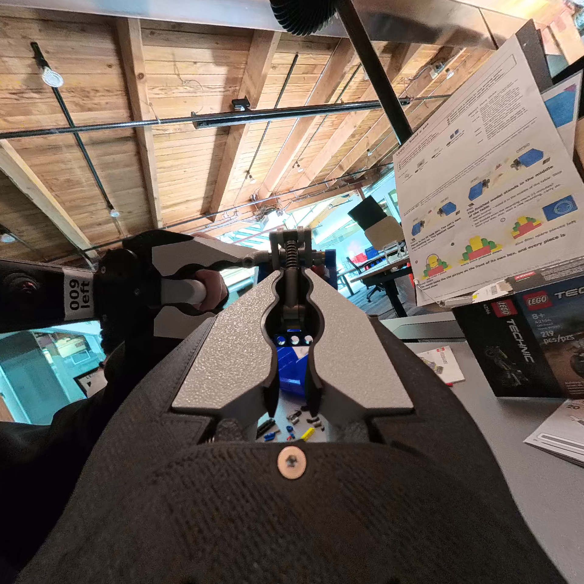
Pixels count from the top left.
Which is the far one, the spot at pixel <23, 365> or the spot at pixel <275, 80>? spot at pixel <23, 365>
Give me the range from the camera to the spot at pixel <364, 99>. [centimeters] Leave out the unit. 435
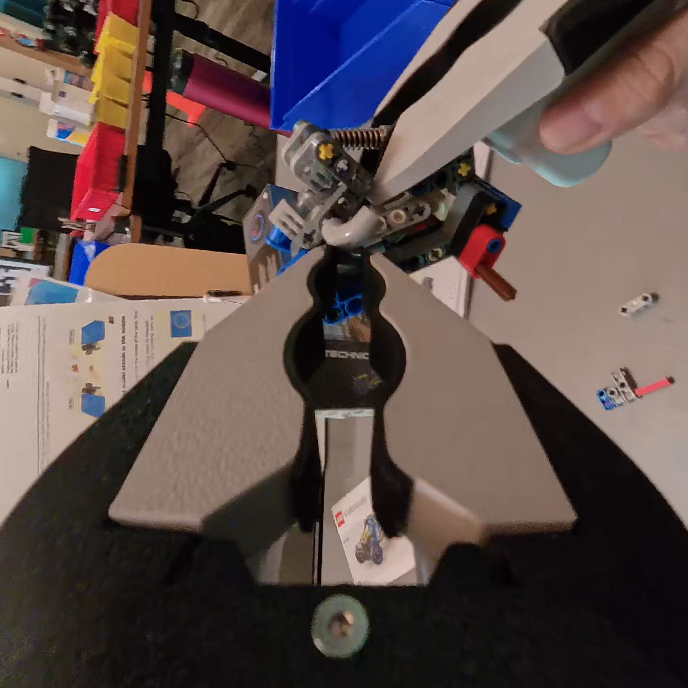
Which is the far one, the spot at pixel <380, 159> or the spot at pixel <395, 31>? spot at pixel <395, 31>
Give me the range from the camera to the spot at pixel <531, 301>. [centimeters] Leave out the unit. 41
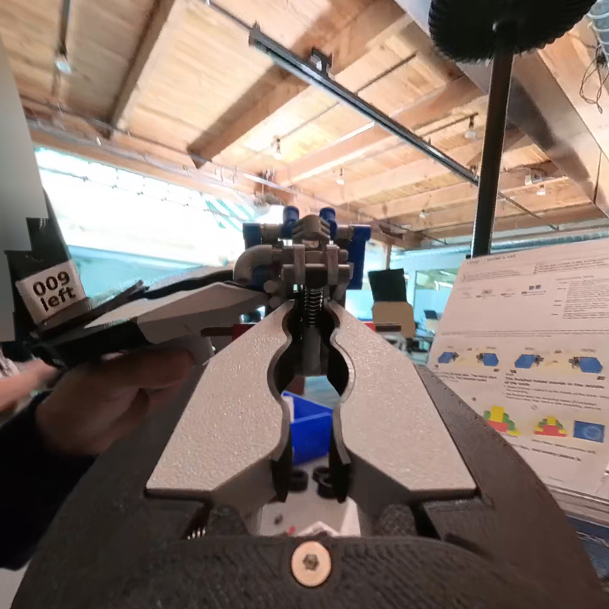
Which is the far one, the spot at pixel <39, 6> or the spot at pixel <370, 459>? spot at pixel <39, 6>
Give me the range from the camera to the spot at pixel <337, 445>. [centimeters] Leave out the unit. 7
